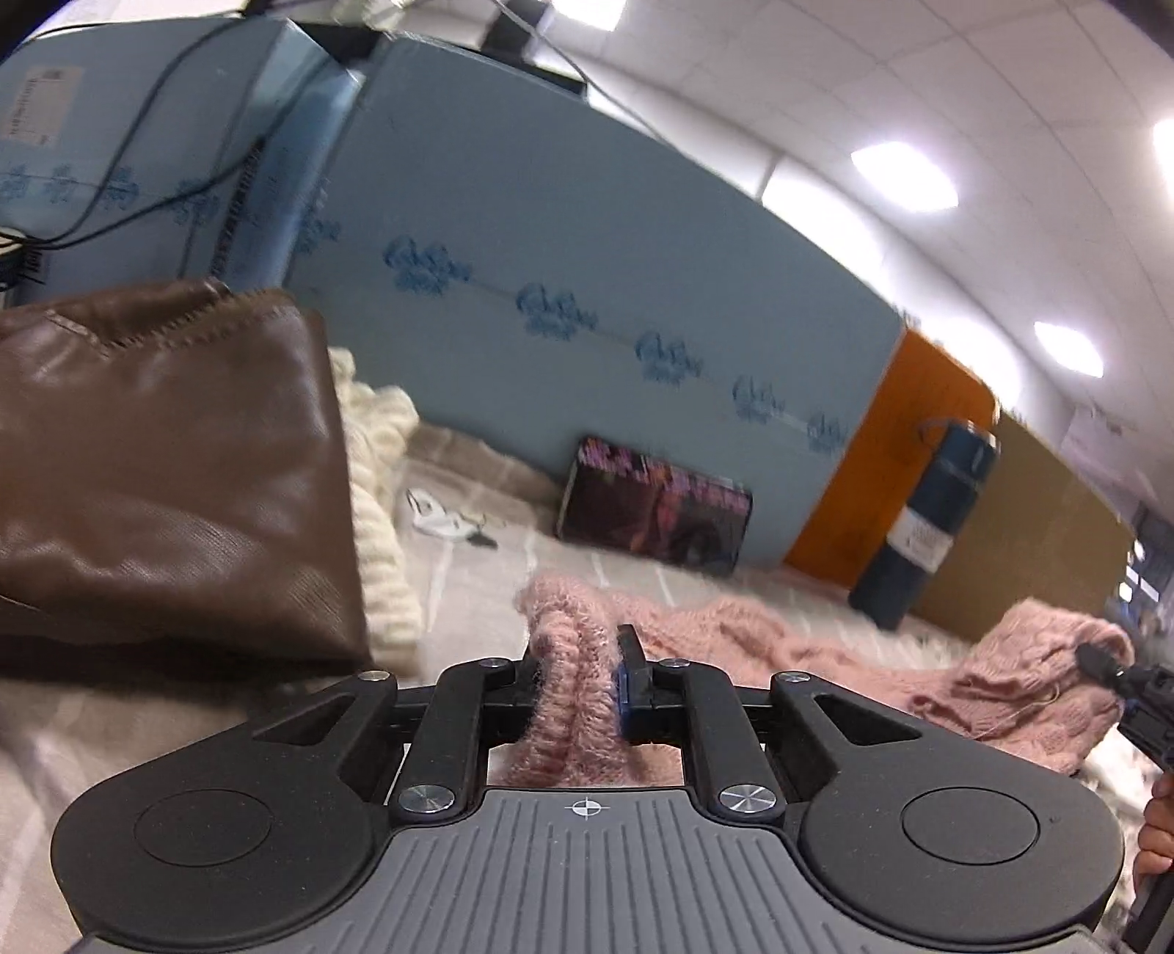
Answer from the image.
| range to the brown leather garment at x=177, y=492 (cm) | 14 |
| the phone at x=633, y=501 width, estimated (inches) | 3 |
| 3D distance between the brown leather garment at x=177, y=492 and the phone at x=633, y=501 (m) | 0.30 |
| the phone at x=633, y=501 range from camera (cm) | 39 |
